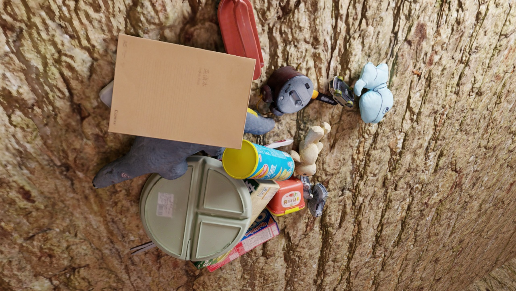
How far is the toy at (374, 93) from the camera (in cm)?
85.4
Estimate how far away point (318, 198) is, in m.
0.99
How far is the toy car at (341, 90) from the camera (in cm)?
80.4
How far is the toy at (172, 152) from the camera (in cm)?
66.3
